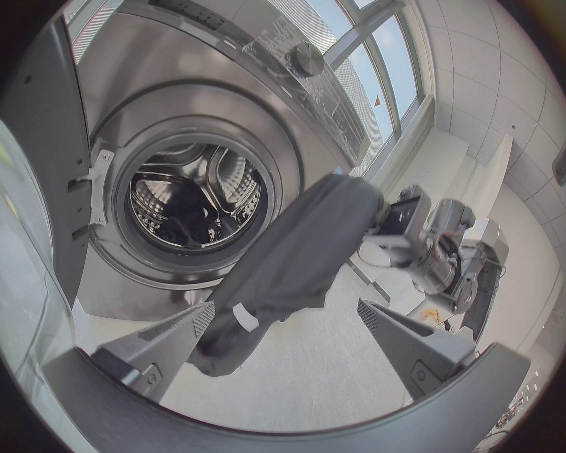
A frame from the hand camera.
Check if the spot at pixel (184, 111) is closer to camera than the spot at pixel (179, 277). Answer in JSON.
=> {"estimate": true}
The spot at pixel (279, 327) from the spot at pixel (268, 341), distance? Answer in millimeters. Answer in JSON.
=> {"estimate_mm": 116}
Figure out whether the spot at pixel (240, 140) or the spot at pixel (268, 341) is nearer the camera. Answer in JSON.
=> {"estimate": "spot at pixel (240, 140)"}
The spot at pixel (144, 279) vs the spot at pixel (279, 327): is the first one nearer the camera? Answer in JSON.
=> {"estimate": true}
How far is the spot at pixel (184, 111) to the spot at pixel (240, 140)? Answer in millimeters. Answer in JSON.
=> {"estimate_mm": 97}
What's the distance to the spot at pixel (270, 165) from the camera position? Answer in millimeters. Answer in JSON.
=> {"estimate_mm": 276}
Based on this photo, what's the distance between the spot at pixel (144, 279) and the spot at pixel (270, 165)? Answer in millimeters. Answer in JSON.
=> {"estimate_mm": 382}
